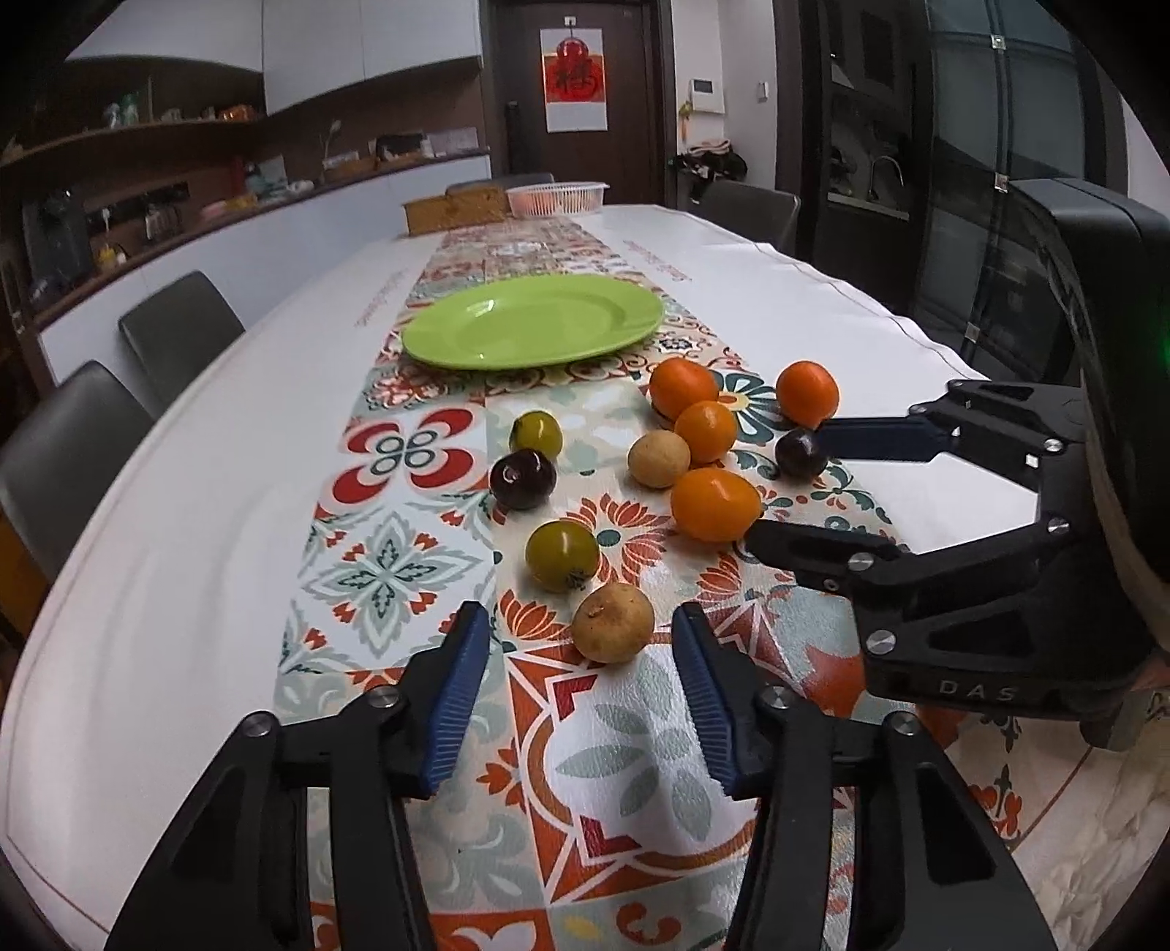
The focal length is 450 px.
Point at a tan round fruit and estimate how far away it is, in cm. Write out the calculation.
Position in the image: (613, 622)
Edges: (582, 654), (644, 595)
Size in the image = √((644 − 582)² + (654 − 595)²) = 86 px
True size ≈ 2.8 cm
Distance = focal length × true size / size in the image = 450 × 2.8 / 86 = 14.7 cm
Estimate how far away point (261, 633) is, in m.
0.16
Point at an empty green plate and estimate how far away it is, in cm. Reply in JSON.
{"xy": [532, 320], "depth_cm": 37.2}
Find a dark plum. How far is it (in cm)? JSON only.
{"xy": [801, 452], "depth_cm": 20.2}
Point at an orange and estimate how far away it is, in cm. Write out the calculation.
Position in the image: (715, 503)
Edges: (696, 541), (731, 471)
Size in the image = √((731 − 696)² + (541 − 471)²) = 78 px
True size ≈ 3.2 cm
Distance = focal length × true size / size in the image = 450 × 3.2 / 78 = 18.5 cm
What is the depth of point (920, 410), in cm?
13.4
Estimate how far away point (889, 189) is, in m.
1.86
